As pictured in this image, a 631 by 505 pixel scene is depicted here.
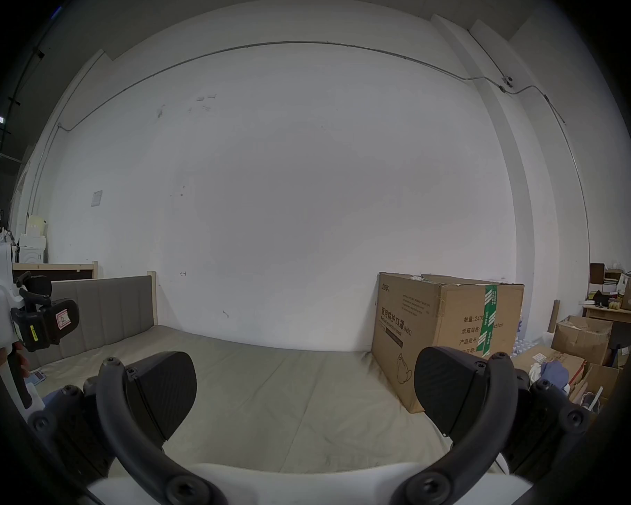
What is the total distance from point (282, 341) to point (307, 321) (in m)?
0.21

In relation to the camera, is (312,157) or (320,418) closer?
(320,418)

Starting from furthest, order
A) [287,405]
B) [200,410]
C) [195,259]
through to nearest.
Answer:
[195,259]
[287,405]
[200,410]

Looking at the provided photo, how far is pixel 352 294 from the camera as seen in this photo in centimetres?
118.5

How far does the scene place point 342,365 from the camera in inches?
37.57

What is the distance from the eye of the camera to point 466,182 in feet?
4.02

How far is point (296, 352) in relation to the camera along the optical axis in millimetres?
1083

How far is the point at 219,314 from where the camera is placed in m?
1.15

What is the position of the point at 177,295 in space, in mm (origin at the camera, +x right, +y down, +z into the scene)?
(-955, 301, 1151)

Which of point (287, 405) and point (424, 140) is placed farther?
point (424, 140)

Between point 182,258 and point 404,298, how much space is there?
1.35 m

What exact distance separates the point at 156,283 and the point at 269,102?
1.60 m

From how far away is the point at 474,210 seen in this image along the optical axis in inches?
48.07

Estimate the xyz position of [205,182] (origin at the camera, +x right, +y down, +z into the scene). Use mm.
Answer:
(-757, -489, 1186)

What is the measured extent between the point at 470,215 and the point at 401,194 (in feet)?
2.06

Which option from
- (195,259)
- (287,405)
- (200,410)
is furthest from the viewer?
(195,259)

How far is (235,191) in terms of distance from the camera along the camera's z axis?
1.19 metres

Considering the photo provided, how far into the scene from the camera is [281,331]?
1160 mm

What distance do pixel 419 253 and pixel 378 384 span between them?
0.84 m

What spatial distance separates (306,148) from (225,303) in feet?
3.73

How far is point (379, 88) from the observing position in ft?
4.07

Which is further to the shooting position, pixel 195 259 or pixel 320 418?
pixel 195 259

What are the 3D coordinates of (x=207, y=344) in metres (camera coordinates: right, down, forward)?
(-0.648, 0.554, 1.006)
